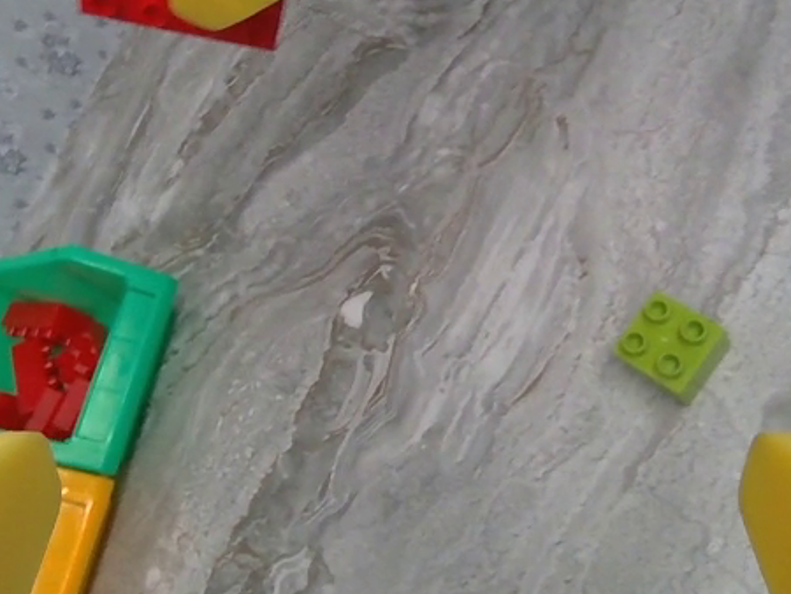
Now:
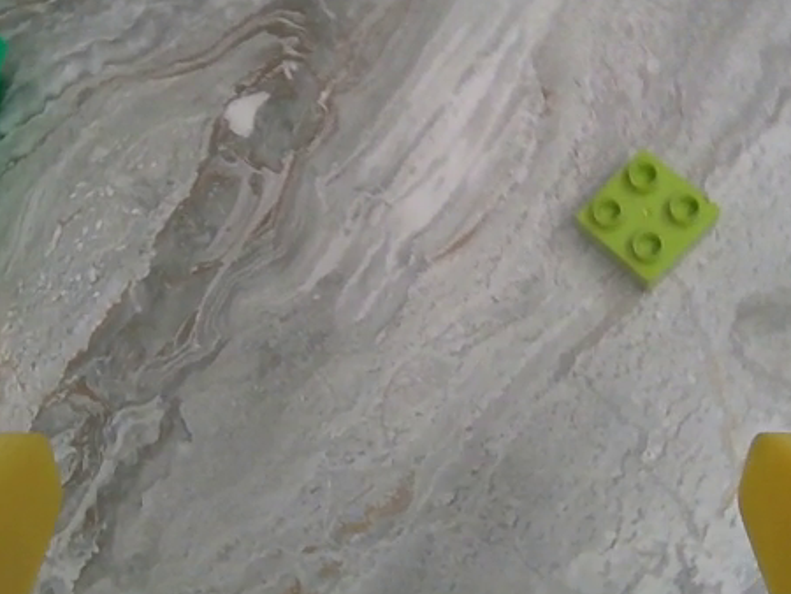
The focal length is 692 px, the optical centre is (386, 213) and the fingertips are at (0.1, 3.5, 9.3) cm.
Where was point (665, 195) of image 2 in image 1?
[676, 322]
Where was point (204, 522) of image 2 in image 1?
out of view
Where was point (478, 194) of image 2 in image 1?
[540, 346]
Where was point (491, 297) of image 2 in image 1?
[561, 428]
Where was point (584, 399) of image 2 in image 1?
[650, 505]
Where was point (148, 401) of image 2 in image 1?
[298, 552]
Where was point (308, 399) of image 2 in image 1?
[425, 534]
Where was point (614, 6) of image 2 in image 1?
[623, 186]
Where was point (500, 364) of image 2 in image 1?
[576, 483]
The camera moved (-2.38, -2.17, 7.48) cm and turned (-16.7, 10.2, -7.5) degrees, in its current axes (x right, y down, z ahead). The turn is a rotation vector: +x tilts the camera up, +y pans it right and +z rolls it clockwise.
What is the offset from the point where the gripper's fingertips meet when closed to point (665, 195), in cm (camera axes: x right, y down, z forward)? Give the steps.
In image 1: (676, 322)
Lens distortion: small
Corrected for the turn = (676, 322) rotated by (16.7, -10.2, 7.5) degrees = (535, 145)
Disparity in x = 535 - 665 = -130 px
Pixels from centre = 535 - 386 = 149 px
Depth = (focal length · move right - pixels from centre · move ahead) / disparity = (692 · (-2.38) - 149 · 7.48) / (-130) = (-1646.96 - 1114.52) / (-130) = -2761.48 / (-130) = 21.2 cm
Right of the camera = (x - centre x) · depth / focal length = (665 - 386) · 21.2 / 692 = 8.5 cm
Down from the camera = (y - centre y) · depth / focal length = (195 - 213) · 21.2 / 692 = -0.6 cm
Offset = (right, down, depth) - fingertips = (8.5, -0.6, 21.2) - (0.1, 3.5, 9.3) = (8.4, -4.1, 11.9) cm
Is that point where the fingertips would close? no
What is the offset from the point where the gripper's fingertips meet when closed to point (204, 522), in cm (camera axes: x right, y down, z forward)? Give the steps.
In image 1: out of view, so can't triangulate
Estimated depth ≈ 25.2 cm
Right of the camera ≈ -6.7 cm
Down from the camera ≈ 11.4 cm
Offset = (right, down, depth) - fingertips = (-6.7, 11.4, 25.2) - (0.1, 3.5, 9.3) = (-6.8, 7.9, 15.9) cm
Is that point where the fingertips would close? no
